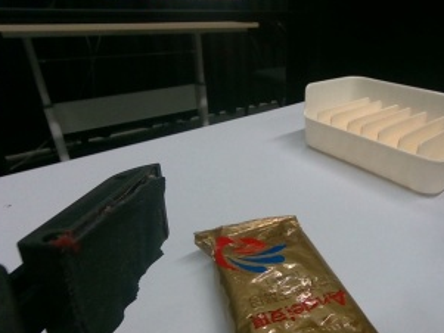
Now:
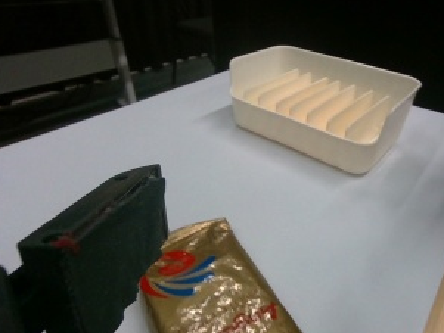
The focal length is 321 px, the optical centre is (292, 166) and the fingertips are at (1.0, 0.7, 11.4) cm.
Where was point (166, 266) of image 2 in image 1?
[239, 247]
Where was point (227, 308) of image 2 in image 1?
[296, 288]
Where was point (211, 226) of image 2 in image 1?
[282, 221]
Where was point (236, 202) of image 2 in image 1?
[305, 208]
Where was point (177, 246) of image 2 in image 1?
[250, 234]
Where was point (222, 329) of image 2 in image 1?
[290, 304]
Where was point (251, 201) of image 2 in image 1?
[319, 208]
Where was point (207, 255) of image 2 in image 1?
[277, 243]
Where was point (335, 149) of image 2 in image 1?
[405, 167]
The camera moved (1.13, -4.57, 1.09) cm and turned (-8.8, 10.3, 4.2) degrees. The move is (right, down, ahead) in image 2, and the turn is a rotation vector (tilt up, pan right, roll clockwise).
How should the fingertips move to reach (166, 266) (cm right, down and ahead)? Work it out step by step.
Same point in image 1: (239, 247)
Lens distortion: small
With the camera's turn undone = (239, 247) rotated by (8.8, -10.3, -4.2) degrees = (184, 204)
Disparity in y = 204 − 266 = -62 px
Pixels from centre = 204 − 166 = 38 px
Depth = (focal length × move down − pixels from centre × move ahead) / disparity = (321 × (-4.57) − 38 × 1.09) / (-62) = (-1466.97 − 41.42) / (-62) = -1508.39 / (-62) = 24.3 cm
Right of the camera = (x − centre x) × depth / focal length = (166 − 292) × 24.3 / 321 = -9.5 cm
Down from the camera = (y − centre y) × depth / focal length = (266 − 166) × 24.3 / 321 = 7.6 cm
Offset = (right, down, depth) − fingertips = (-9.5, 7.6, 24.3) − (1.0, 0.7, 11.4) = (-10.5, 6.9, 12.9) cm
Between the fingers? no
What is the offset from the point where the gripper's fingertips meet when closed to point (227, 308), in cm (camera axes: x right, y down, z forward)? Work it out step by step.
Same point in image 1: (296, 288)
Lens distortion: small
With the camera's turn undone = (296, 288) rotated by (8.8, -10.3, -4.2) degrees = (246, 237)
Disparity in y = 237 − 308 = -71 px
Pixels from centre = 237 − 166 = 71 px
Depth = (focal length × move down − pixels from centre × move ahead) / disparity = (321 × (-4.57) − 71 × 1.09) / (-71) = (-1466.97 − 77.39) / (-71) = -1544.36 / (-71) = 21.8 cm
Right of the camera = (x − centre x) × depth / focal length = (227 − 292) × 21.8 / 321 = -4.4 cm
Down from the camera = (y − centre y) × depth / focal length = (308 − 166) × 21.8 / 321 = 9.6 cm
Offset = (right, down, depth) − fingertips = (-4.4, 9.6, 21.8) − (1.0, 0.7, 11.4) = (-5.4, 8.9, 10.4) cm
Between the fingers? no
